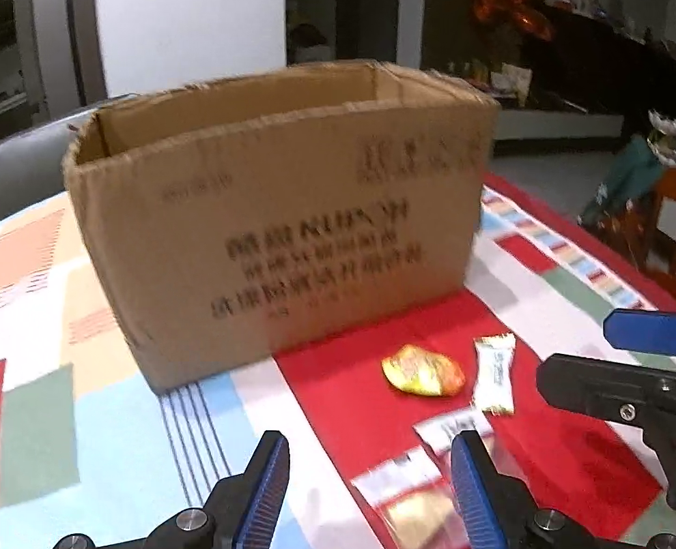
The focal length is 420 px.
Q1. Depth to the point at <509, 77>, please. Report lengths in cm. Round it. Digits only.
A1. 231

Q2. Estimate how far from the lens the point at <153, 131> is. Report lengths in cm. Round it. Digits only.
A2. 28

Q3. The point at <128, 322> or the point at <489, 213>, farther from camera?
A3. point at <489, 213>

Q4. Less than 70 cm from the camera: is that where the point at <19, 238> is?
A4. Yes.

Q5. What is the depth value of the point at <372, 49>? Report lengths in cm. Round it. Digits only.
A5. 278

